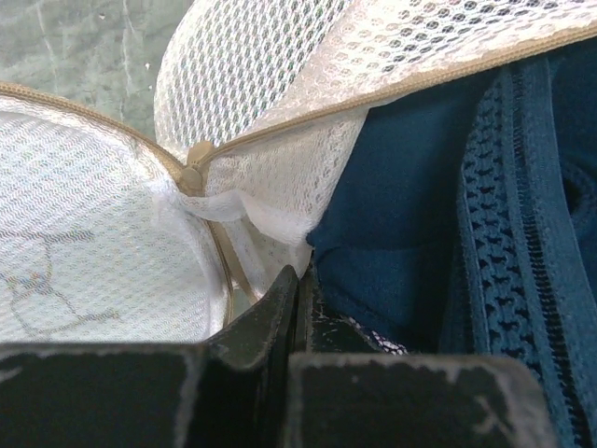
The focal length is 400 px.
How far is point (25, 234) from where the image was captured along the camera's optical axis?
0.161m

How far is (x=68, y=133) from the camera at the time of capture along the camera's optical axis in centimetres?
14.2

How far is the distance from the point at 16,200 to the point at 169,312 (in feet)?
0.234

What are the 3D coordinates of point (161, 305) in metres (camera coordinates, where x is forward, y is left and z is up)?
(0.175, 0.058, -0.035)

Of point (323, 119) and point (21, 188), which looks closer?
point (323, 119)

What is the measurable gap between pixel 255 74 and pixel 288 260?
68 millimetres

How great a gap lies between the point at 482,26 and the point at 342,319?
85 mm

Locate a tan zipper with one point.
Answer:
[198,154]

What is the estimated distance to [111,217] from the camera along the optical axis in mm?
158

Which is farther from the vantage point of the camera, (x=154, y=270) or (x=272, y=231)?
(x=154, y=270)

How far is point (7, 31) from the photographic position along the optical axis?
0.522ft

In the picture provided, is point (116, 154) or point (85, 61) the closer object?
point (116, 154)

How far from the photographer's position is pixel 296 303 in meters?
0.105

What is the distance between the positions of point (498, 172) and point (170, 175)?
106 millimetres

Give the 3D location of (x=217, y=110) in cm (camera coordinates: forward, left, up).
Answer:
(15.2, 3.0, 4.2)

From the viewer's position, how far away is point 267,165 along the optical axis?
0.129 meters

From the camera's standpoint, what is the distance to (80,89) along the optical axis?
176 mm

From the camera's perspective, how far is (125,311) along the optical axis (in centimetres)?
17.9
